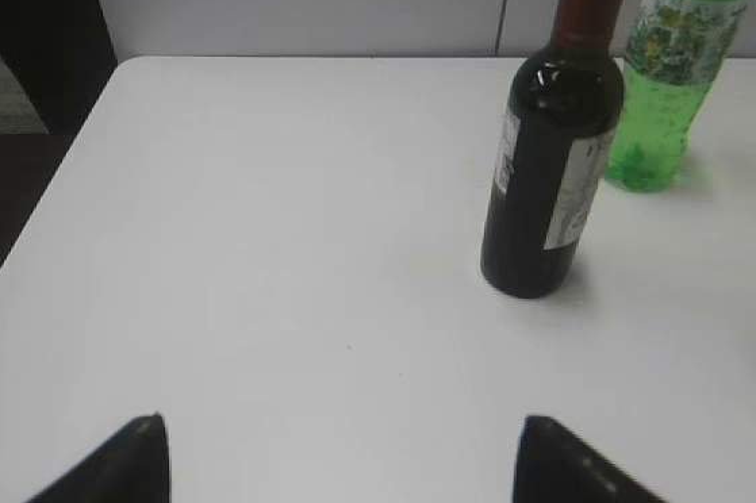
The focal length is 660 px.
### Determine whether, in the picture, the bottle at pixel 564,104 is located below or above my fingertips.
above

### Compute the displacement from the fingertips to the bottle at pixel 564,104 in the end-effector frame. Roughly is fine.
right: 11 cm, up: 4 cm, forward: 24 cm

